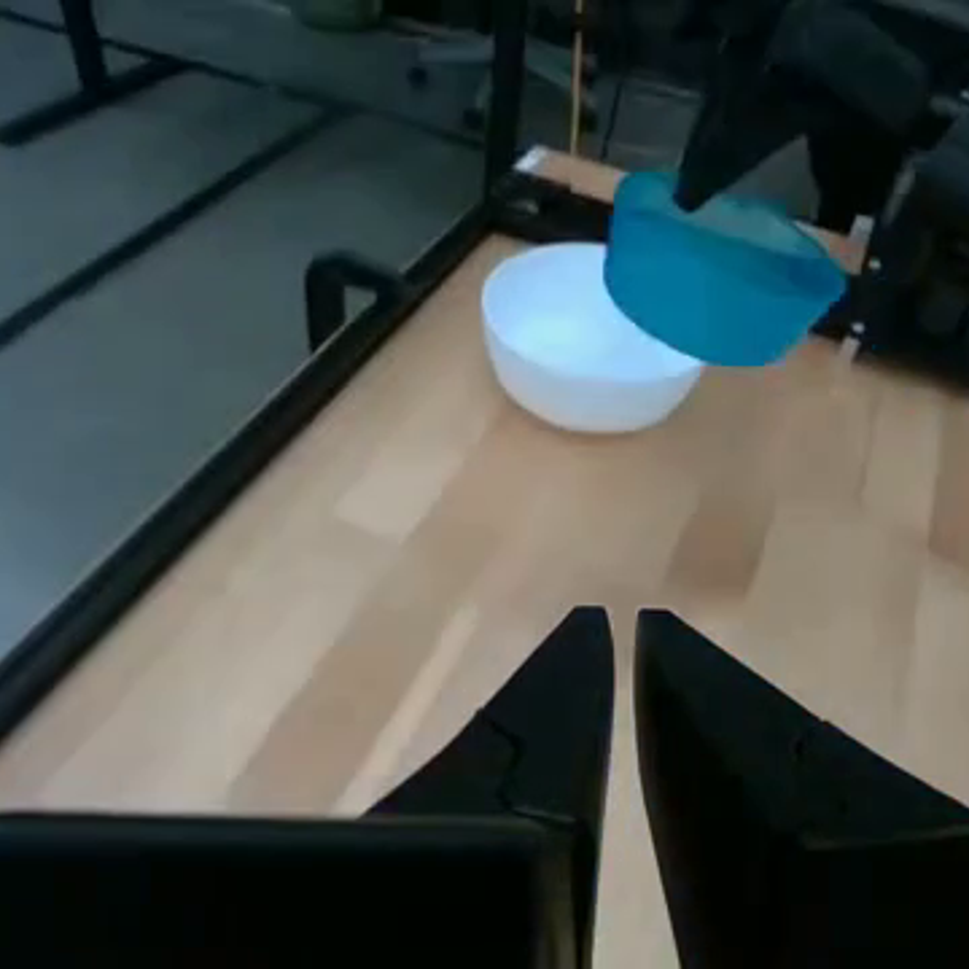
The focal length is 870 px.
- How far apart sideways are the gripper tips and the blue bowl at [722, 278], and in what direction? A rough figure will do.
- Maybe 7 cm right.
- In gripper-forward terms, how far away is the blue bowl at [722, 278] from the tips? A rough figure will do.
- Close to 31 cm.
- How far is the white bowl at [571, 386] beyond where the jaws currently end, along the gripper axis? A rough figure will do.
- Approximately 43 cm.
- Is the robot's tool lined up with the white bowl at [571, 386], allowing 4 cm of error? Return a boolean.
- False
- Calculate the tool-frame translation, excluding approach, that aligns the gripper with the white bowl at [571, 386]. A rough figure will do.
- Move 1 cm right and 7 cm down.
